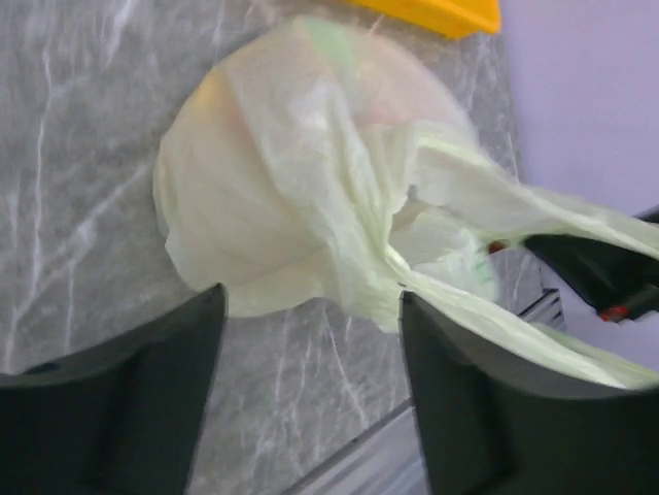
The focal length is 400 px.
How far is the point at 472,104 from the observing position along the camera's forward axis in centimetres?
62.1

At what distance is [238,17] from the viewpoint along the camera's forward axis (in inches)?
14.14

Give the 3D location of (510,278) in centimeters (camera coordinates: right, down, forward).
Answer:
(30.6, 4.8, 67.5)

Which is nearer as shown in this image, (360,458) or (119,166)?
(119,166)

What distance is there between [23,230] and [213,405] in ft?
0.610

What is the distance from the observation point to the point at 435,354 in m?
0.101

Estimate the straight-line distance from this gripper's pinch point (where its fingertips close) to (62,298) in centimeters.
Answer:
20.3

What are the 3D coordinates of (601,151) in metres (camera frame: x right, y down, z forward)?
(0.478, -0.173, 0.695)

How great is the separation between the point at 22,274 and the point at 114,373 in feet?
0.761

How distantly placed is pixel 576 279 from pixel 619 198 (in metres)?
0.463

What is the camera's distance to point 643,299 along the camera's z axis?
31.5 centimetres

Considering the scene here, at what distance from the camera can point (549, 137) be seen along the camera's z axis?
2.460 feet

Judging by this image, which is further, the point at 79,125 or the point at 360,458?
the point at 360,458

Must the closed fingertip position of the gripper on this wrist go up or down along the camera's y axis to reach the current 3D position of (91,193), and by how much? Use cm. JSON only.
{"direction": "up", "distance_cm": 5.7}

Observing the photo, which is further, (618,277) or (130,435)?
(618,277)

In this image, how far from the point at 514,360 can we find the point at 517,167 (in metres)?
0.713

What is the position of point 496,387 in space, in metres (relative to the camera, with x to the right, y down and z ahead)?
(0.029, 0.023, 0.068)

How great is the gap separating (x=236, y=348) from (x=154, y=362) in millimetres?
261

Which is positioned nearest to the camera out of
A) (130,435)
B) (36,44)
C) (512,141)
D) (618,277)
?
(130,435)

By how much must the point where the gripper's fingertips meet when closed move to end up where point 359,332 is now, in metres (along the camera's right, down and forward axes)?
(0.040, 0.071, 0.287)

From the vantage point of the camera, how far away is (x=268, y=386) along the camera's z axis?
35.9 centimetres

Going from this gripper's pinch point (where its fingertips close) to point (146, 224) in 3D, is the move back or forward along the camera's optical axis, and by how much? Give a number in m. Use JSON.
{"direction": "forward", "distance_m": 0.150}

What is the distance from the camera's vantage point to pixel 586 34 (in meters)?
0.673

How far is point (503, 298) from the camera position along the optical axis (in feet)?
2.149

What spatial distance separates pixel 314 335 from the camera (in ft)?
1.300

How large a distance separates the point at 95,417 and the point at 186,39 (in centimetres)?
33.6

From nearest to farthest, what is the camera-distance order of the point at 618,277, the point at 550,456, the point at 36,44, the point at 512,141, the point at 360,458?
1. the point at 550,456
2. the point at 36,44
3. the point at 618,277
4. the point at 360,458
5. the point at 512,141
